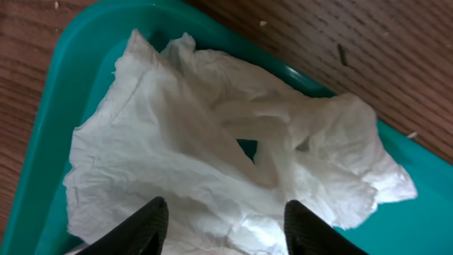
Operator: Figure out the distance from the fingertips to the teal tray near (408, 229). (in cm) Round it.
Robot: 13 cm
